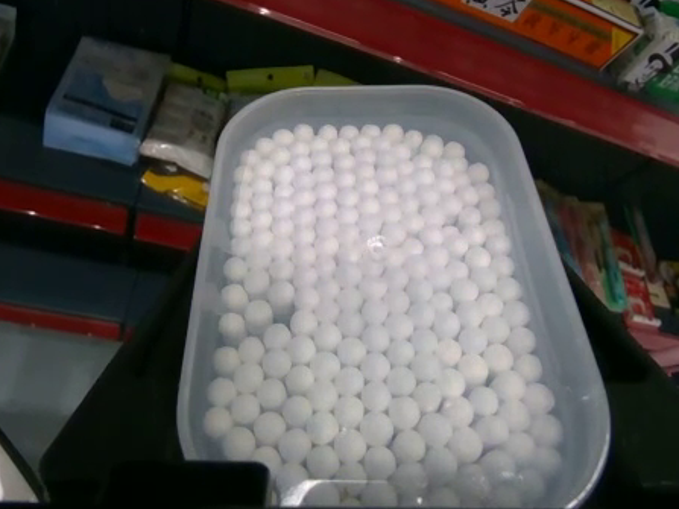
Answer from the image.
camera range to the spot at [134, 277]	41.1 inches
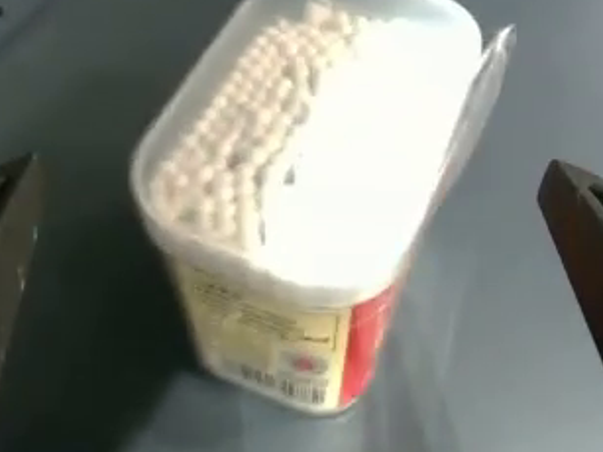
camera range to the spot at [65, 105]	10.3 inches
